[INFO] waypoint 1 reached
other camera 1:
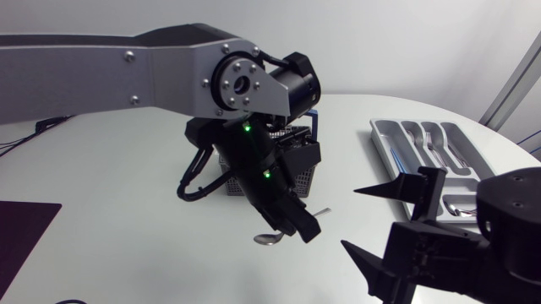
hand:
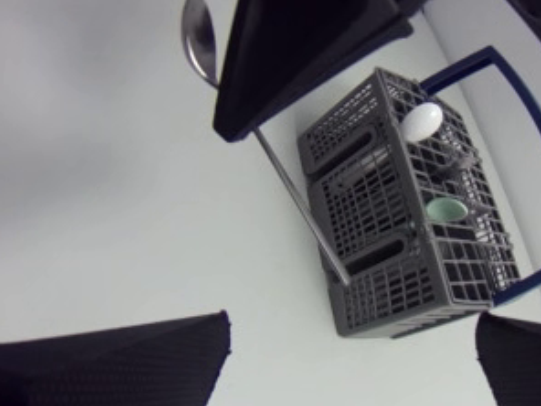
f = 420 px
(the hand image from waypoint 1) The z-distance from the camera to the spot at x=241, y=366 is 286 mm.
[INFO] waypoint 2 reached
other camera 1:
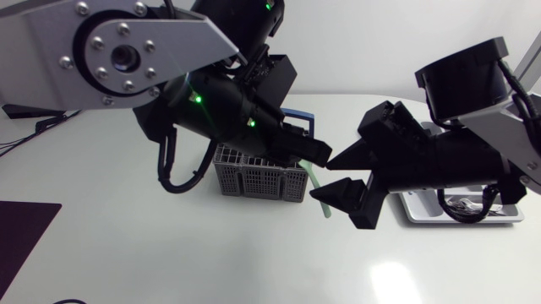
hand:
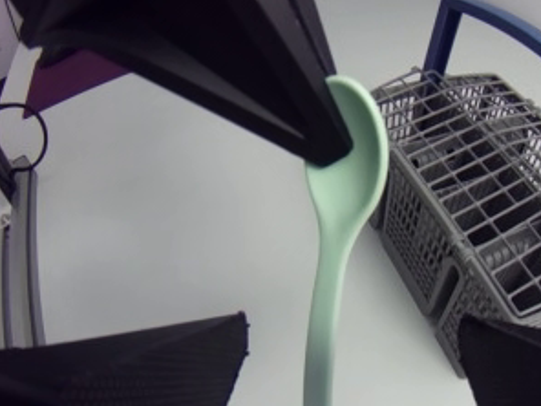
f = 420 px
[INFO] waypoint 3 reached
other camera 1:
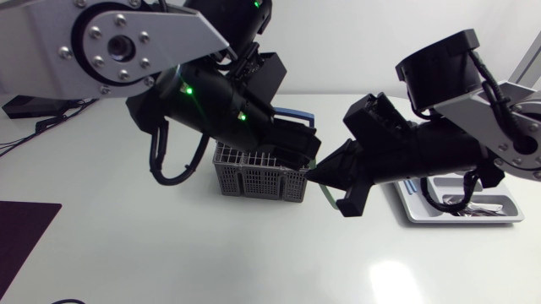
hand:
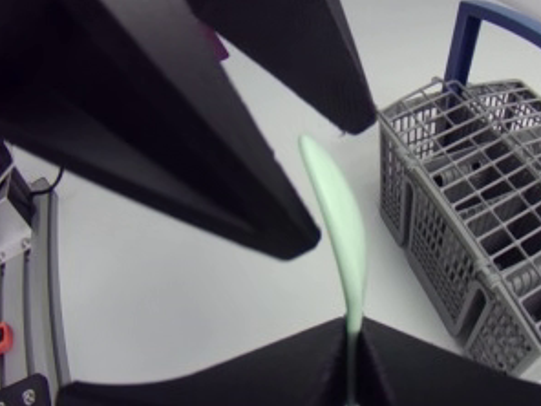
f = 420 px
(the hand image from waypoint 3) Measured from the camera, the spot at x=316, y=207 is 416 mm away.
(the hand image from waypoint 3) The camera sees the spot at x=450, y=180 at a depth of 270 mm.
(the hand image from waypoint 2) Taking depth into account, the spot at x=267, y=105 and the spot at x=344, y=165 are 25 mm apart.
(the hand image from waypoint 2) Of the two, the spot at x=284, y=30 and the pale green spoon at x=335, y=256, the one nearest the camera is the spot at x=284, y=30.
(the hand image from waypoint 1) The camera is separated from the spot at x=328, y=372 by 324 mm.
